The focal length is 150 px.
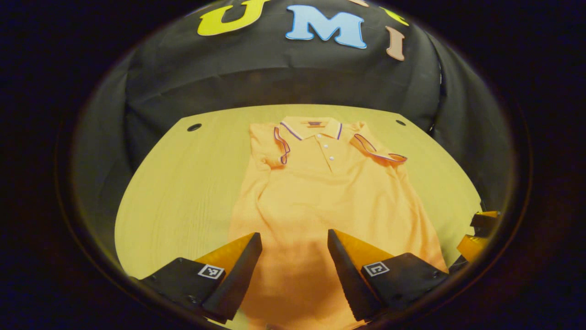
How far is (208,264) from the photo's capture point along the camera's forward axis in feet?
0.233

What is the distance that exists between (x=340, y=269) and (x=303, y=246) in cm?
8.3

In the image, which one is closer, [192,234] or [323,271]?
[323,271]

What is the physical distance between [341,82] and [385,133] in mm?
327

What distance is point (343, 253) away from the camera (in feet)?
0.315

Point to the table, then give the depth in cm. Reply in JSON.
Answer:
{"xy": [183, 183], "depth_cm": 23.1}

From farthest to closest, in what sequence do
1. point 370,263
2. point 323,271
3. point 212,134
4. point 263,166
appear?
point 212,134 > point 263,166 > point 323,271 > point 370,263

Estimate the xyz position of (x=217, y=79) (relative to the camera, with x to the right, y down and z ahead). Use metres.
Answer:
(-0.330, -0.446, 0.460)

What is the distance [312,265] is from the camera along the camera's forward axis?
144 millimetres

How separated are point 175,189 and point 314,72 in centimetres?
66.6

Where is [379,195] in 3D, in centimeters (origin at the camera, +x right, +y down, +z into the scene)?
(15.2, 5.4, 22.3)

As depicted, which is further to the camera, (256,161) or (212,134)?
(212,134)

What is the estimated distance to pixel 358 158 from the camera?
0.299m

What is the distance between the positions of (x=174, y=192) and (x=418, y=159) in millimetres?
613

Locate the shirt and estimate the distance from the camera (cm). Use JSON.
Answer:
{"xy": [320, 192], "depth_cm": 23.1}

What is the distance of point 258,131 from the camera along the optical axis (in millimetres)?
357

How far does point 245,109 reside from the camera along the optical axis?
51.8cm

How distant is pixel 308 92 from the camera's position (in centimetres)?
55.6

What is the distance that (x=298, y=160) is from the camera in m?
0.290
